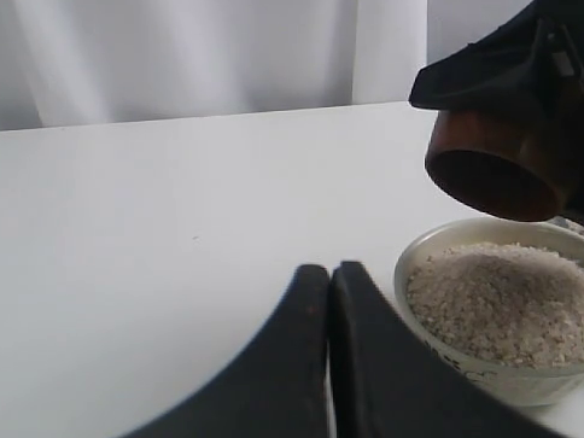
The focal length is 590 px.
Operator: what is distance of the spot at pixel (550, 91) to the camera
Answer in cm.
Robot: 22.1 cm
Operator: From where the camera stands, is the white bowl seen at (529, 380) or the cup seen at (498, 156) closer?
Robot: the cup
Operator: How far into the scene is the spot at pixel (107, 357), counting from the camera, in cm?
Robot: 39.2 cm
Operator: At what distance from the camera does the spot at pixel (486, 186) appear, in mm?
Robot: 274 mm
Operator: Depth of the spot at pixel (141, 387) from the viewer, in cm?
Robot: 36.7 cm
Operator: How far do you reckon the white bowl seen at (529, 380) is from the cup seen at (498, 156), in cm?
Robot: 11.0 cm
